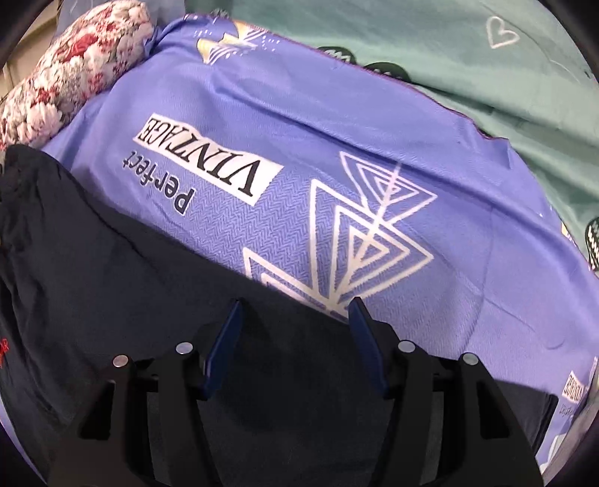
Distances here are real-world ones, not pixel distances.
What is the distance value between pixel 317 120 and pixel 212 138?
89mm

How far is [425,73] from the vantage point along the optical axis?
0.639ft

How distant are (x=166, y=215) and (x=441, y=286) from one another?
0.631 ft

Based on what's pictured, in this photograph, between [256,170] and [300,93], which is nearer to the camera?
[256,170]

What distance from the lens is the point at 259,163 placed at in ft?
0.476

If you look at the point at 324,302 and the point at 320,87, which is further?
the point at 320,87

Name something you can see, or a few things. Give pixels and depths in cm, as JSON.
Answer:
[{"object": "flat pants", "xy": [131, 270], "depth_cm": 12.7}]

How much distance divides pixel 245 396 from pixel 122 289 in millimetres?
106

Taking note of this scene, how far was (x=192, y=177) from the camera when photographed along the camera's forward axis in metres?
0.143

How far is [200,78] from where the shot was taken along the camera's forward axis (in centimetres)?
20.1

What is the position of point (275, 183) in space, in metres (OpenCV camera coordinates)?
(-0.013, -0.038, 0.141)

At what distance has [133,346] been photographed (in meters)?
0.107

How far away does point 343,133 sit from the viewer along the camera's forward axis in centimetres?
17.2

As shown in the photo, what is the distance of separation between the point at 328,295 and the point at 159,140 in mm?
184

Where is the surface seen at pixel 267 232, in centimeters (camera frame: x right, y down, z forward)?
(-1.7, -0.7, 13.6)

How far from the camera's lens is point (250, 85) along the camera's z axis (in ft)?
0.651

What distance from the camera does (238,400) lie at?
0.094 m

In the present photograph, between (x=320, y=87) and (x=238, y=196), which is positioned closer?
(x=238, y=196)
